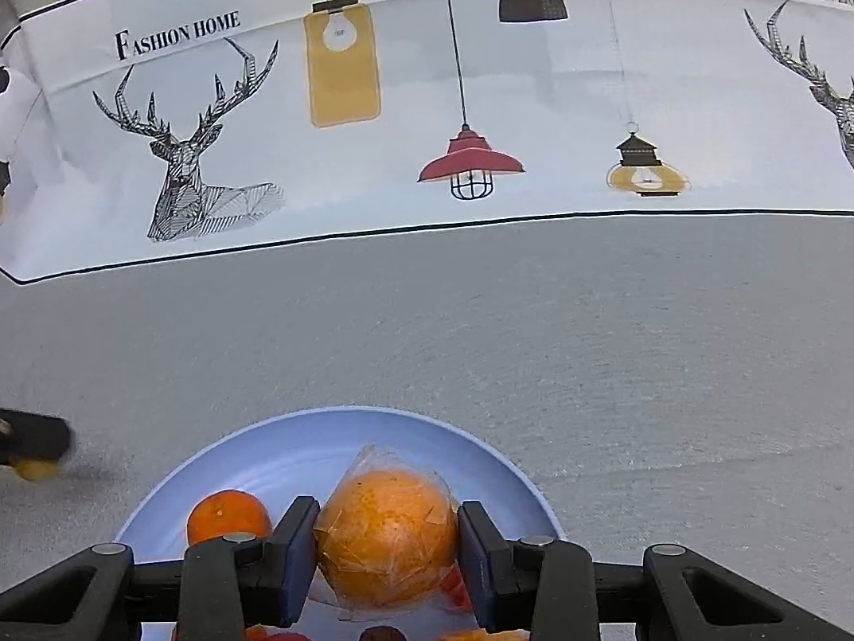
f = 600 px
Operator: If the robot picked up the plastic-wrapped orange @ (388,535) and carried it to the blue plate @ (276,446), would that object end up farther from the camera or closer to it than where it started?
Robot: farther
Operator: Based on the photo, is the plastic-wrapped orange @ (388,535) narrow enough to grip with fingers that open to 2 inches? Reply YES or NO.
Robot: YES.
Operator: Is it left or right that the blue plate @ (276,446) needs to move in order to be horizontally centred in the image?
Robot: right
